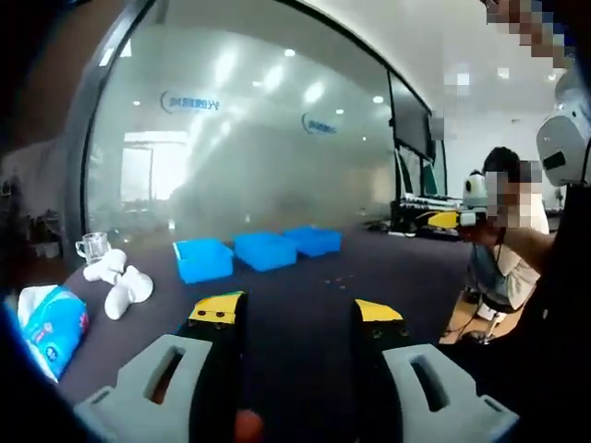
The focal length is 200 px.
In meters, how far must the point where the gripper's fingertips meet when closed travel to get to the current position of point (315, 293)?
0.211

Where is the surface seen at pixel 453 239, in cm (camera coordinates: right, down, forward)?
(58.5, 10.1, 58.0)

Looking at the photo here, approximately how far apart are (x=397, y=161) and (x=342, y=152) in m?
0.323

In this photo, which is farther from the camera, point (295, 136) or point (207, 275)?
point (295, 136)

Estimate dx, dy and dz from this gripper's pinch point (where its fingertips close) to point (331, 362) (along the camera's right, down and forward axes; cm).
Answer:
(3.3, 10.2, 3.2)

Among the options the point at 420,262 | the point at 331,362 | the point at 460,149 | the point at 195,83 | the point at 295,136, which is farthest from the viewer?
the point at 460,149

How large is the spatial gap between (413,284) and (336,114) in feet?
3.276

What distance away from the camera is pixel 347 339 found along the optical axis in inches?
7.56

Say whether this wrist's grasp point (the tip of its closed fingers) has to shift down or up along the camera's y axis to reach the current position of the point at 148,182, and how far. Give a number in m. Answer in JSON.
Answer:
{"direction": "up", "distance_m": 0.155}

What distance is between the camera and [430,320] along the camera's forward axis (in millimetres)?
194

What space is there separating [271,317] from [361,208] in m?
1.078

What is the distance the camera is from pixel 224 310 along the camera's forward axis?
81 mm

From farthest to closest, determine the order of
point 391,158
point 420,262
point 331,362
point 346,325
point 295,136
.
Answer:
1. point 391,158
2. point 295,136
3. point 420,262
4. point 346,325
5. point 331,362

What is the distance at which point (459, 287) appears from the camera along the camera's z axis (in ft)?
0.852

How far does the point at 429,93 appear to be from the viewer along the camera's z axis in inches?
78.06

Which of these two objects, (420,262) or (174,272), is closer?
(174,272)

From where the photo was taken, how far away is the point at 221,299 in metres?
0.091

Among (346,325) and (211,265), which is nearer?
(346,325)

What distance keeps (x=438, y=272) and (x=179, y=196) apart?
78.7 cm

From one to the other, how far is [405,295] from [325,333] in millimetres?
162

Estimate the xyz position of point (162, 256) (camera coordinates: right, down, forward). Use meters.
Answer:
(-0.408, 0.127, 0.466)

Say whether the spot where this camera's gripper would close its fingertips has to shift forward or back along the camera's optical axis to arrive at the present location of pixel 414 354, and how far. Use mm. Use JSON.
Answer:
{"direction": "back", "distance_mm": 76}

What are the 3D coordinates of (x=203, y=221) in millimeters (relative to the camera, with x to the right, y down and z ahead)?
(-352, 31, 649)

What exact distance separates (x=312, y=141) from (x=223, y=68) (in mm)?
553

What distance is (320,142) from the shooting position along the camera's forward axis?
959mm

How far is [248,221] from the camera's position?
76.2 cm

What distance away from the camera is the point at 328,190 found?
3.334 feet
